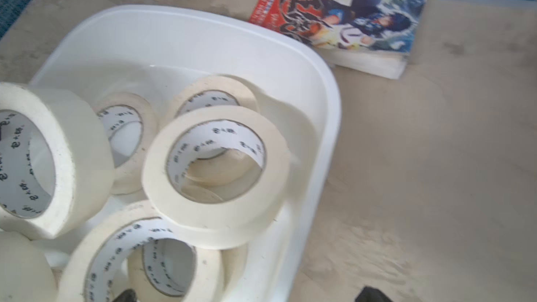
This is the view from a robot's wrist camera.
> Moving the flat-lying roll located at (122, 108) horizontally to reach the removed roll located at (221, 225): right or left?
right
> Does the width of the removed roll located at (221, 225) fall short of 0.3 m? Return a boolean.
true
> To put the flat-lying roll located at (122, 108) at the removed roll located at (221, 225), which way in the frame must it move? Answer with up or down.
down
> Camera-relative depth: does the removed roll located at (221, 225) move closer or farther to get to the flat-lying roll located at (122, 108)?
farther
